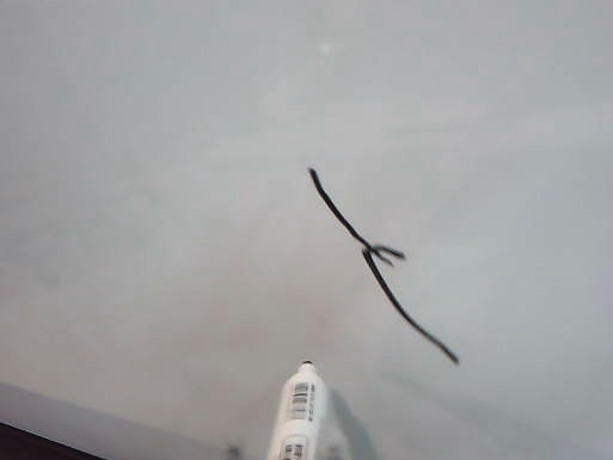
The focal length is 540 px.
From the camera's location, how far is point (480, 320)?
0.595 ft

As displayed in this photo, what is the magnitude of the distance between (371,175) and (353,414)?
122 mm

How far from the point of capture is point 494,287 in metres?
0.172

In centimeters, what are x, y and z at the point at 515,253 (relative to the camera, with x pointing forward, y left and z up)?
(16.2, -6.3, -0.7)

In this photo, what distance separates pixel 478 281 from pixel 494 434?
72 mm

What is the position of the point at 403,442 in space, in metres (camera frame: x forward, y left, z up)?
(0.235, -0.043, -0.094)

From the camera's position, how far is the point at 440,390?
208mm

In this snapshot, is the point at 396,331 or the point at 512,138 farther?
the point at 396,331

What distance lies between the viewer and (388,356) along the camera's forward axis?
0.697ft

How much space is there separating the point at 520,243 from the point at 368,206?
0.161 feet

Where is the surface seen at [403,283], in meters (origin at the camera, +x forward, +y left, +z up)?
(0.190, -0.034, -0.019)

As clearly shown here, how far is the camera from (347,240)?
192mm

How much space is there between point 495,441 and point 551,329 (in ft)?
0.209

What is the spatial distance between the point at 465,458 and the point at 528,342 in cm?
7.3

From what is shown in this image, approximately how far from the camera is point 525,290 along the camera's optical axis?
0.167 metres

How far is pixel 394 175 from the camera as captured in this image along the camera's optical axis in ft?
0.554

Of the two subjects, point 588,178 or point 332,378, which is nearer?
point 588,178

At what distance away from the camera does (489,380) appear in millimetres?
193

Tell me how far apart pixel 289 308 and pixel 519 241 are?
0.101 metres

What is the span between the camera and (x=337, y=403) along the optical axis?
0.800 feet
